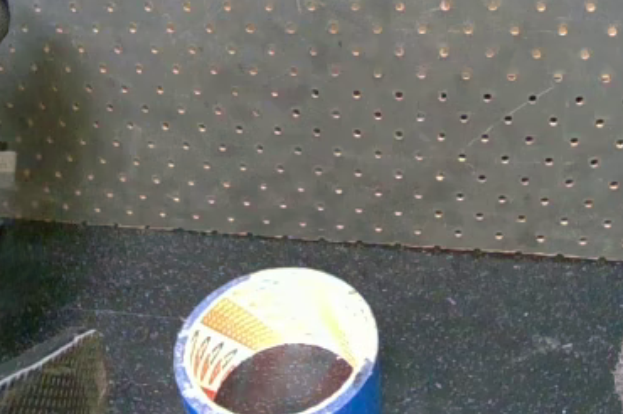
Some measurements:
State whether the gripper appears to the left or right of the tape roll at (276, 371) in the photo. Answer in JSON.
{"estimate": "right"}
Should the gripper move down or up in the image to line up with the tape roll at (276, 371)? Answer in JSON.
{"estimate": "down"}
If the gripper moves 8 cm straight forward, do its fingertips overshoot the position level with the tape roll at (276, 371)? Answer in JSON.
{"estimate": false}
